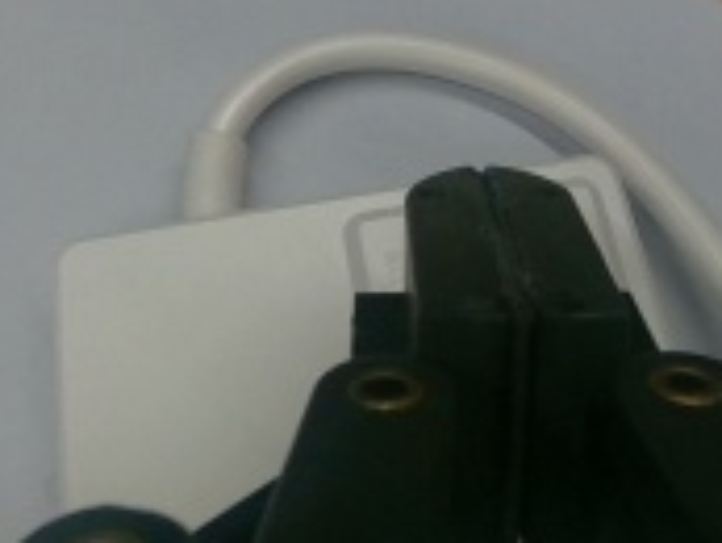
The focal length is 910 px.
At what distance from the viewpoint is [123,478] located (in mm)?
122

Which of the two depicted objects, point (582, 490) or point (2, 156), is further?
point (2, 156)

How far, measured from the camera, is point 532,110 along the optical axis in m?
0.16

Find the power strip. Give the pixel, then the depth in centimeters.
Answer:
(185, 336), 12.8 centimeters

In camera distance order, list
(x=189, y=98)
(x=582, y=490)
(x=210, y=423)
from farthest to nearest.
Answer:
(x=189, y=98) > (x=210, y=423) > (x=582, y=490)

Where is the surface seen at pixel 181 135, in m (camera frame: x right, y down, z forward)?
(-0.033, -0.025, 0.166)

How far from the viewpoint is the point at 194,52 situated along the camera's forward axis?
17.2 centimetres

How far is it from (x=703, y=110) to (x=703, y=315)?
0.04 metres

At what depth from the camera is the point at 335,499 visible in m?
0.06

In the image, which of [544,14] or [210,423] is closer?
[210,423]

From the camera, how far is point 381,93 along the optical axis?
0.548 ft

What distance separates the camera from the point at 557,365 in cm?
7.7

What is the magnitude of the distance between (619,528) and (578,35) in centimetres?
12.0

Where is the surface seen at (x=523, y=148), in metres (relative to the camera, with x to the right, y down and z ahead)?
(0.030, -0.023, 0.164)

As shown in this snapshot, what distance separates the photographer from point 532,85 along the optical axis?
6.28 inches

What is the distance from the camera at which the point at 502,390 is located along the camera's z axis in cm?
7.9

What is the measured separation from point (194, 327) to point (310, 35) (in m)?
0.07

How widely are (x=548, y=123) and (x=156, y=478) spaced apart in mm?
90
